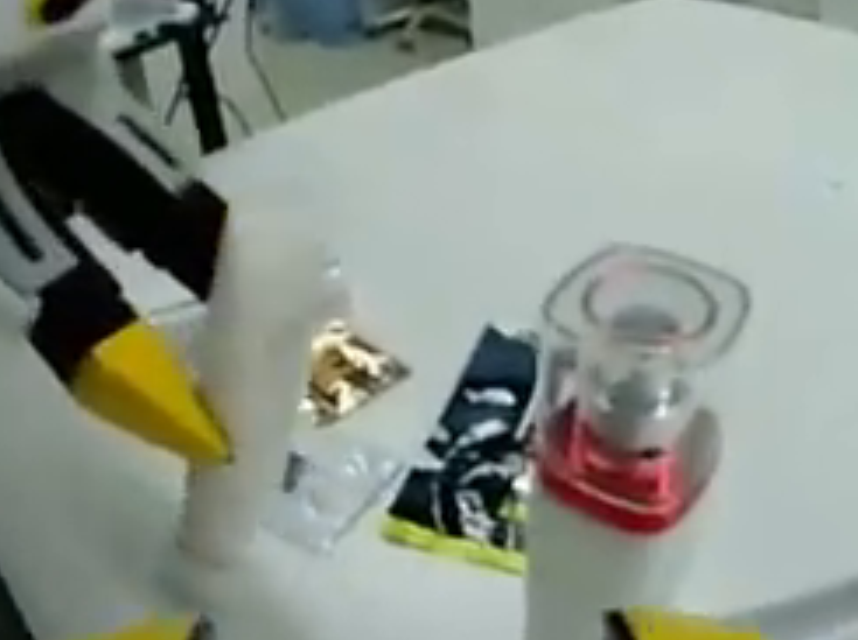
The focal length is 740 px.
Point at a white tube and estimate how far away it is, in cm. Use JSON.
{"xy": [278, 288], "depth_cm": 19.1}
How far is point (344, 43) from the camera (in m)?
3.482
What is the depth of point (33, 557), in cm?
29.5
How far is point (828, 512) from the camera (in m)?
0.275
